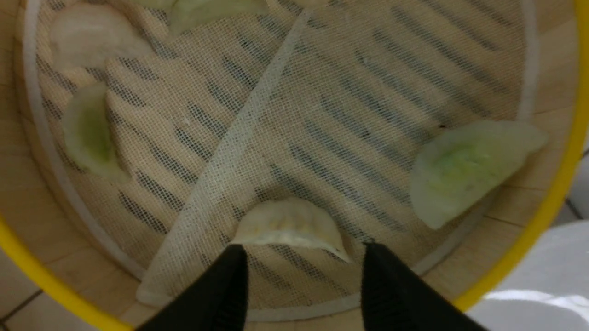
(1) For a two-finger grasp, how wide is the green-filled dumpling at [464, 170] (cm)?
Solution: That'd be about 3.2 cm.
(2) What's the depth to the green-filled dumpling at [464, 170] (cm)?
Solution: 17.6 cm from the camera.
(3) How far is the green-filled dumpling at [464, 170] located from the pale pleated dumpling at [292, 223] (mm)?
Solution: About 77 mm, straight-line.
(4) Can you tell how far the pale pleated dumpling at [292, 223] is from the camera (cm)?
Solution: That's 18.2 cm.
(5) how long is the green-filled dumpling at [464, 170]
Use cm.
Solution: It's 5.6 cm long.
